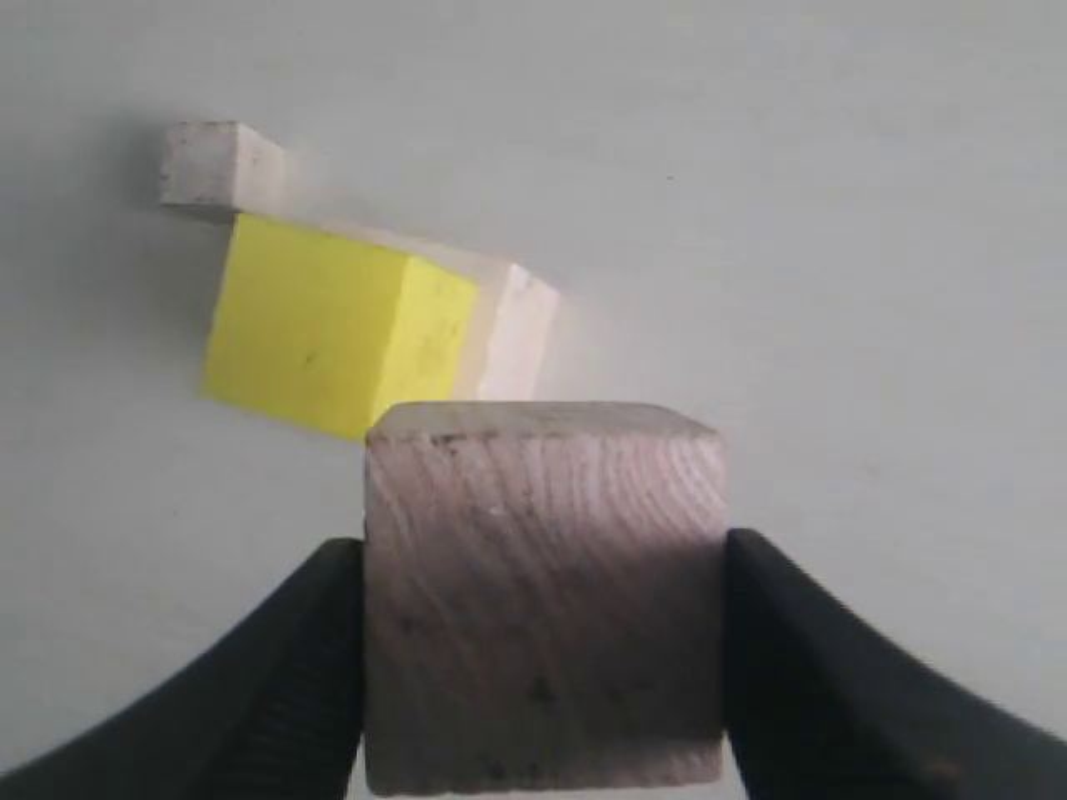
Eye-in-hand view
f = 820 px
- Suppose a lens blur is added that grows stronger with distance from the camera. Which of the tiny cube near (224, 170) or the yellow cube near (335, 329) would be more blurred?
- The tiny cube.
- If a portrait-mode effect kept the foreground crisp and blurred the background, which of the yellow cube near (335, 329) or the tiny cube near (224, 170) would end up sharper?
- The yellow cube.
